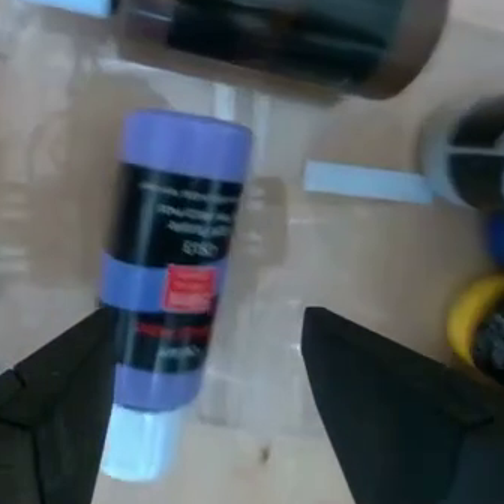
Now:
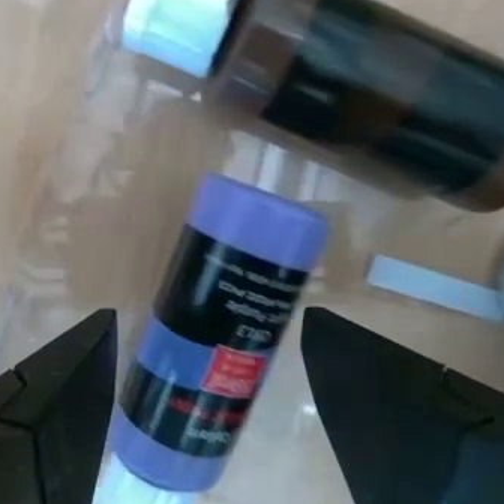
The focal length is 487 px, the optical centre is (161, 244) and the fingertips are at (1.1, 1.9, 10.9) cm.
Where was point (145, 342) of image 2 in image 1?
[104, 280]
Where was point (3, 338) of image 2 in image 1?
out of view
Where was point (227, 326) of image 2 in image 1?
[173, 246]
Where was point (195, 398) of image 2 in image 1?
[160, 320]
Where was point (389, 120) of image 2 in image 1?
[283, 25]
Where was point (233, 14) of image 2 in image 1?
out of view
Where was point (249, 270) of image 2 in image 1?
[184, 189]
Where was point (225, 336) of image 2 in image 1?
[173, 256]
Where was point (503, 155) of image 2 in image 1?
[392, 39]
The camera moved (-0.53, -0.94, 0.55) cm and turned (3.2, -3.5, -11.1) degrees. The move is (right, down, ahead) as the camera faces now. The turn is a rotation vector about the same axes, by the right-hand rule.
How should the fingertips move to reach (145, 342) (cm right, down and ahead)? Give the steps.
Match in image 1: (104, 280)
Lens distortion: small
With the camera's turn undone = (104, 280) rotated by (-3.2, 3.5, 11.1) degrees = (125, 298)
Parallax in y = 298 - 342 = -44 px
Pixels from centre = 298 - 244 = 54 px
Depth = (focal length * move down - pixels from centre * move ahead) / parallax = (487 * (-0.94) - 54 * 0.55) / (-44) = (-457.78 - 29.7) / (-44) = -487.48 / (-44) = 11.1 cm
Right of the camera = (x - centre x) * depth / focal length = (145 - 161) * 11.1 / 487 = -0.4 cm
Down from the camera = (y - centre y) * depth / focal length = (342 - 244) * 11.1 / 487 = 2.2 cm
From the fingertips = (right, down, depth) - fingertips = (-0.4, 2.2, 11.1) - (1.1, 1.9, 10.9) = (-1.5, 0.3, 0.2) cm
Between the fingers? yes
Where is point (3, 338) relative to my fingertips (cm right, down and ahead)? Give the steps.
Match in image 1: out of view, so can't triangulate
Depth: about 14.4 cm
Right of the camera = (x - centre x) * depth / focal length = (3 - 161) * 14.4 / 487 = -4.7 cm
Down from the camera = (y - centre y) * depth / focal length = (338 - 244) * 14.4 / 487 = 2.8 cm
From the fingertips = (right, down, depth) - fingertips = (-4.7, 2.8, 14.4) - (1.1, 1.9, 10.9) = (-5.8, 0.9, 3.5) cm
Between the fingers? no
